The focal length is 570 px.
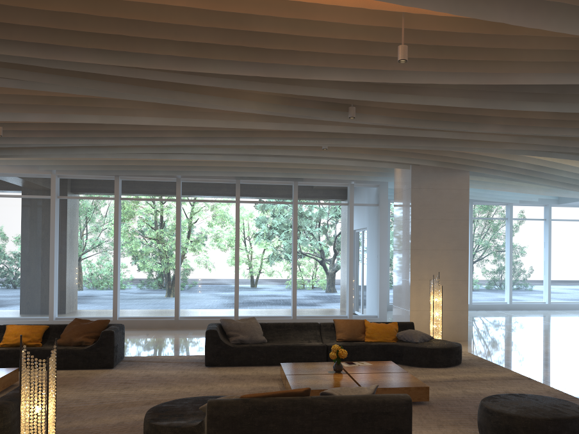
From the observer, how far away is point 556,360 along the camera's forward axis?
9304mm

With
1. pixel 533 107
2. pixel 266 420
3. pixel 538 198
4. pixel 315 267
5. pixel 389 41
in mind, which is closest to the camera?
pixel 266 420

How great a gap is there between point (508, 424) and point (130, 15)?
15.8ft

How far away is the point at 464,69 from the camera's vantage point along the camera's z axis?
5662mm

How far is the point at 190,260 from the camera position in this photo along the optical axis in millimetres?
13597

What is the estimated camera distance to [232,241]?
13.7 metres

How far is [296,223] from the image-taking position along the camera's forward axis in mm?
13678

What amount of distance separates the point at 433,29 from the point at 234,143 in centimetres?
460

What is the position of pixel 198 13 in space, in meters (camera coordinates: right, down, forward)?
(-0.80, -1.79, 5.15)

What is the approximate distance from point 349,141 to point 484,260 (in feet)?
36.5

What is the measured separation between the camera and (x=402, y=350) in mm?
8758

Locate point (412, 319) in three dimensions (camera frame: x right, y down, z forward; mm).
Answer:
(2503, 2086, 11330)

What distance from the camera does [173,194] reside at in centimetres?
1366

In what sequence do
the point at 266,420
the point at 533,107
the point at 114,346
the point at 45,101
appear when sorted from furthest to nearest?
the point at 114,346 > the point at 45,101 > the point at 533,107 > the point at 266,420

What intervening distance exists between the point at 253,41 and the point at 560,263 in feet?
54.3

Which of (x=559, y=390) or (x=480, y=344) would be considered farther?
(x=480, y=344)

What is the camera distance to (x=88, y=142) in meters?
9.44

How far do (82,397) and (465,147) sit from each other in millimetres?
6863

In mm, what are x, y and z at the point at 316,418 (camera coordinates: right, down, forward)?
(215, 1604, 4437)

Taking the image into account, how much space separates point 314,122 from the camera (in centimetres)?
809

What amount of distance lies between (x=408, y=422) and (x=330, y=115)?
163 inches

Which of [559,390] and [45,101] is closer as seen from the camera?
[559,390]
